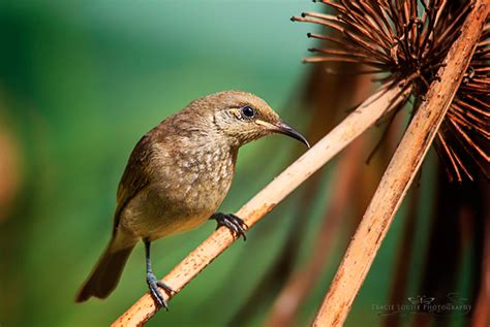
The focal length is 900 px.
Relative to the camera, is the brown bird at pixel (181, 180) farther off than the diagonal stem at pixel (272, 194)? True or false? true
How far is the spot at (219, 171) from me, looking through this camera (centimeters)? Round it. 34 centimeters
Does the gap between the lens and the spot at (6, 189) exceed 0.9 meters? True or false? false
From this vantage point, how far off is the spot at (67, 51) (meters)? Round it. 0.44 meters
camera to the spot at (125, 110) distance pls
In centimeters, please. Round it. 44 centimeters
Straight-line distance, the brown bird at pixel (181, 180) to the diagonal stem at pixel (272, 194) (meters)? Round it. 0.06 meters
